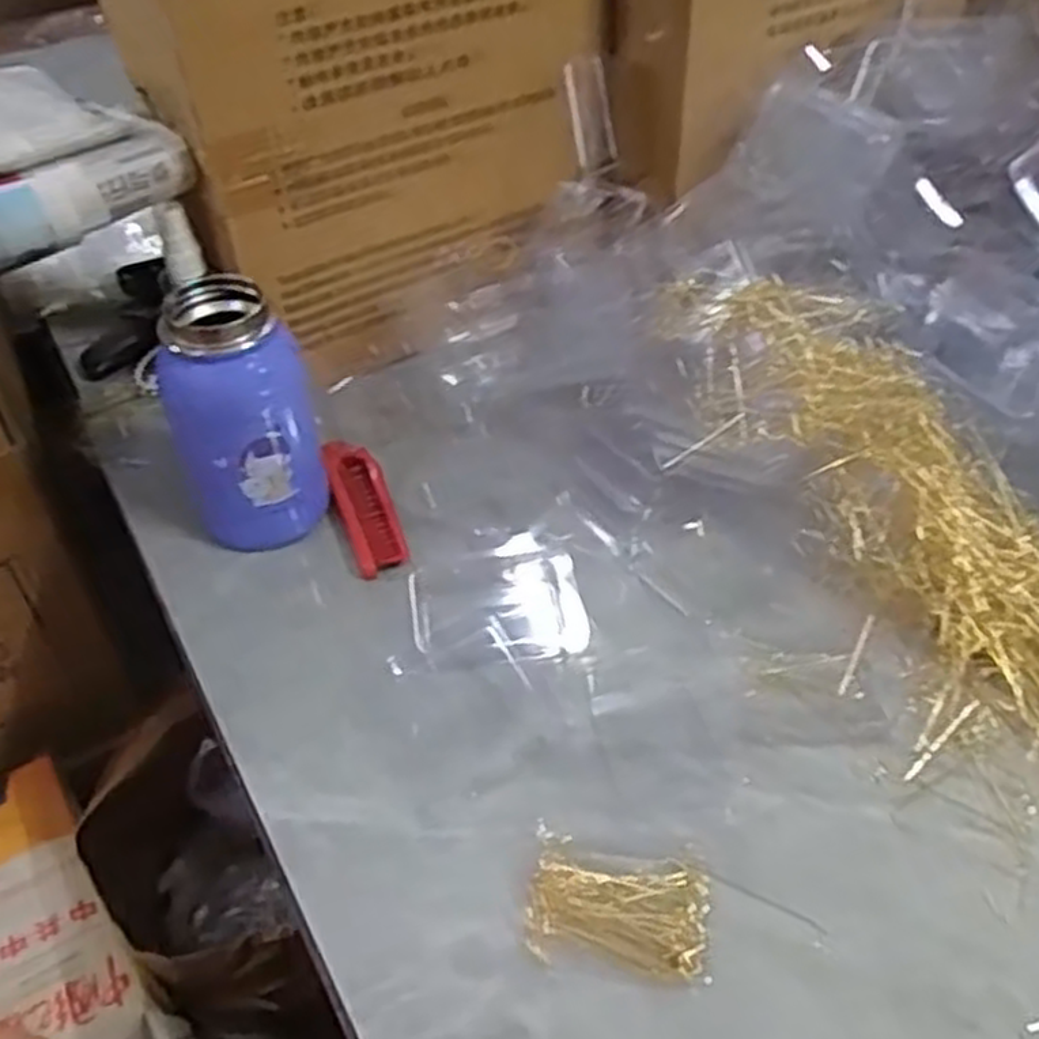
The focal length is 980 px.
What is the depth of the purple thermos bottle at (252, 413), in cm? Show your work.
Endpoints: (199, 278), (282, 546)
Physical span ≈ 15.2 cm
Apparent span = sqrt((282 - 199)^2 + (546 - 278)^2) = 281 px
Distance from the camera = focal length * physical span / apparent span = 980 * 15.2 / 281 = 53.0 cm
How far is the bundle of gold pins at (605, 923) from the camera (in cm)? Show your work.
Endpoints: (525, 907), (707, 929)
Physical span ≈ 7.4 cm
Apparent span = sqrt((707 - 525)^2 + (929 - 907)^2) = 183 px
Distance from the camera = focal length * physical span / apparent span = 980 * 7.4 / 183 = 39.6 cm
